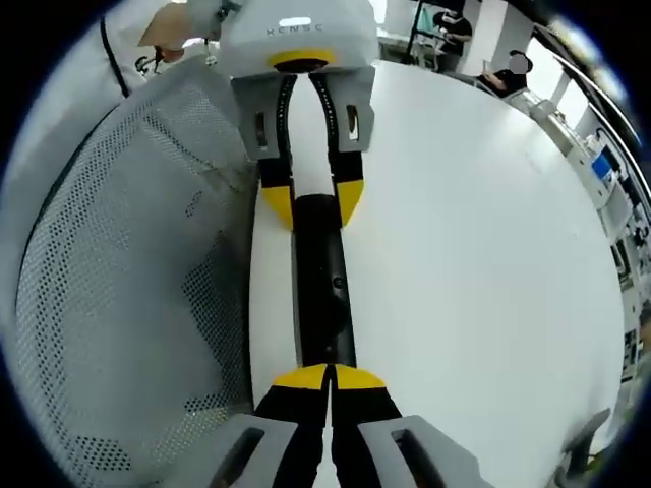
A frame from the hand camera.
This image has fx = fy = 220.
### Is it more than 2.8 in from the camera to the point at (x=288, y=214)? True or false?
true

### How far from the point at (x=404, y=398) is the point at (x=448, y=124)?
about 16.6 in

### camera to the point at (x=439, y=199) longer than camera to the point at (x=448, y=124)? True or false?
false

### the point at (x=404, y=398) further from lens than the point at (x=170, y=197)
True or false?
false

